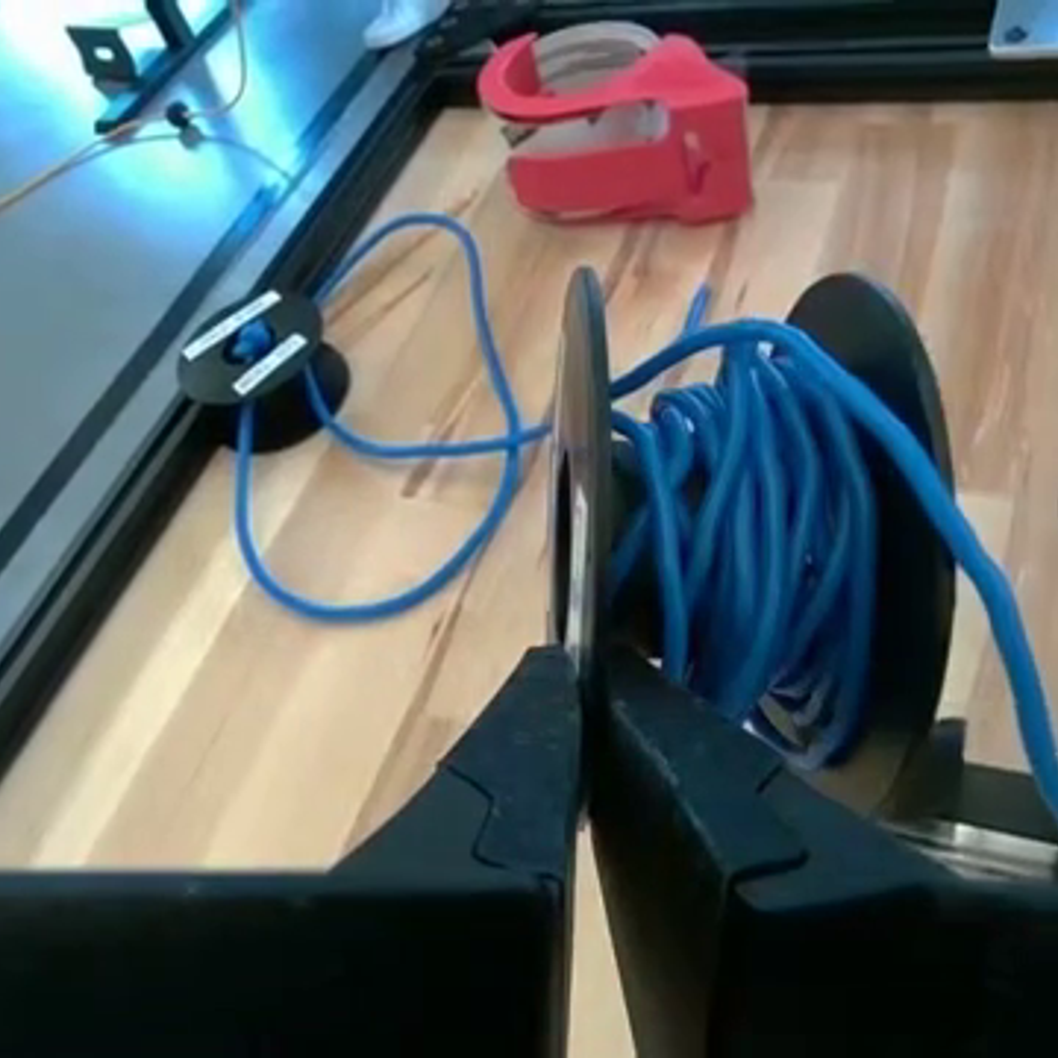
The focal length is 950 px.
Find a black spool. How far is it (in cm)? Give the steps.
Location: (230, 377)
Opposite edges: (203, 404), (323, 344)
Size in pixels = sqrt((323 - 203)^2 + (404 - 344)^2) = 134 px
True size ≈ 5.7 cm
Depth = focal length * true size / size in pixels = 950 * 5.7 / 134 = 40.4 cm
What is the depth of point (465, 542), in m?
0.36
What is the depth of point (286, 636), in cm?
35.9
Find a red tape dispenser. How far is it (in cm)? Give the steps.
Location: (618, 104)
Opposite edges: (506, 123), (745, 123)
Size in pixels = 745 - 506 = 239 px
True size ≈ 10.4 cm
Depth = focal length * true size / size in pixels = 950 * 10.4 / 239 = 41.3 cm
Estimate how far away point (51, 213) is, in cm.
250.9
